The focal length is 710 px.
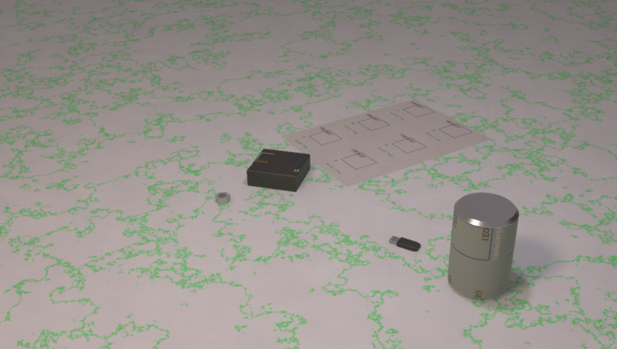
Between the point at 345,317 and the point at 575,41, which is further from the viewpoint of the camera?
the point at 575,41

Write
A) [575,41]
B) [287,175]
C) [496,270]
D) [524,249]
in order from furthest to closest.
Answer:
[575,41], [287,175], [524,249], [496,270]

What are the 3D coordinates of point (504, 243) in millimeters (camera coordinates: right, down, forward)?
(223, 78, 810)

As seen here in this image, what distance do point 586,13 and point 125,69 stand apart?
116.7 centimetres

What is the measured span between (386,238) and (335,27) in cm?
92.8

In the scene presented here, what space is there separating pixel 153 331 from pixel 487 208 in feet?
1.344

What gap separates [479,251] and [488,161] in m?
0.366

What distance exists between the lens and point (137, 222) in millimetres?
1016

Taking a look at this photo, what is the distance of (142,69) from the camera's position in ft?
5.084

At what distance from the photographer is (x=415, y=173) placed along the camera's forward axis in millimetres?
1122

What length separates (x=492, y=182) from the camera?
1091 mm

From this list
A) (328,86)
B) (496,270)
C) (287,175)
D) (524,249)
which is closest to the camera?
(496,270)

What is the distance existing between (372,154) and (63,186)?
0.496 m

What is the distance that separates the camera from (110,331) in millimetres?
816

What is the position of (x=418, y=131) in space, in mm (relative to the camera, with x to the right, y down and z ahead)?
(193, -75, 1250)

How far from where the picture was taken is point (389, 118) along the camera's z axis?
130.3 cm

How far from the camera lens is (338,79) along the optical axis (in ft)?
4.835

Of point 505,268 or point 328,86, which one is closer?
point 505,268

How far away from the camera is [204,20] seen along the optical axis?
6.072ft

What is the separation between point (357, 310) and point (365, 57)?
858mm

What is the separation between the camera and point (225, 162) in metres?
1.167

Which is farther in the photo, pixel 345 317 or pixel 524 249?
pixel 524 249

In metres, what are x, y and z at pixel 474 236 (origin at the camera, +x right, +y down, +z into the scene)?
(0.188, 0.071, 0.808)
